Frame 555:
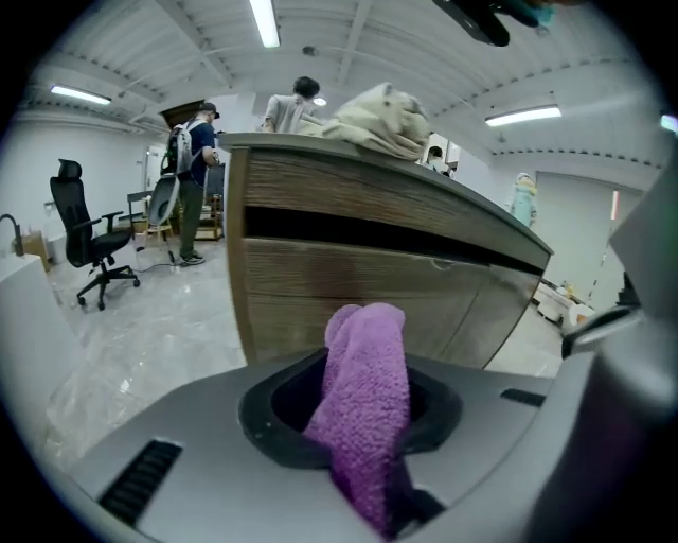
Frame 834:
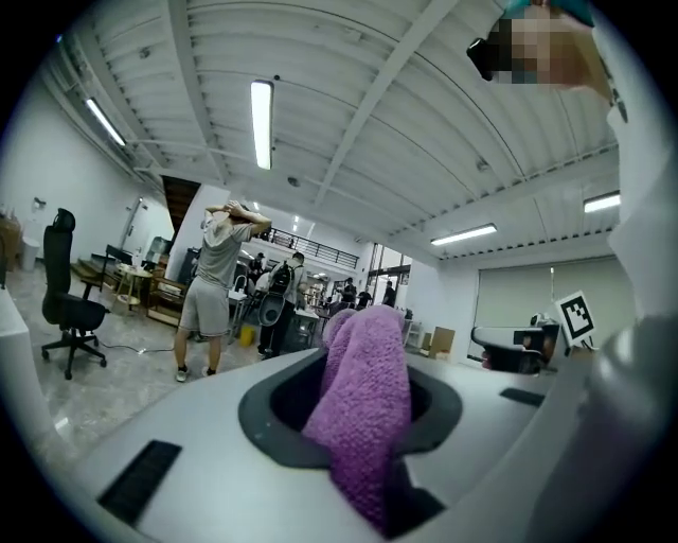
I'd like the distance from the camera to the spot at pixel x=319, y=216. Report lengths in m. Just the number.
3.148
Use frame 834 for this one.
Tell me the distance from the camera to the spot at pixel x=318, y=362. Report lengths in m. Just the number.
0.086
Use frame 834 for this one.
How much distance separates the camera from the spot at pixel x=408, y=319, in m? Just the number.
4.271
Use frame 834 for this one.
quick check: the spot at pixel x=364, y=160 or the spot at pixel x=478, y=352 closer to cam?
spot at pixel x=364, y=160
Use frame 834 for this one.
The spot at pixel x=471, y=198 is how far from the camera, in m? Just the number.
1.809
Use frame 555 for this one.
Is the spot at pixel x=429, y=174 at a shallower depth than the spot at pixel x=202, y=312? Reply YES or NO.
YES
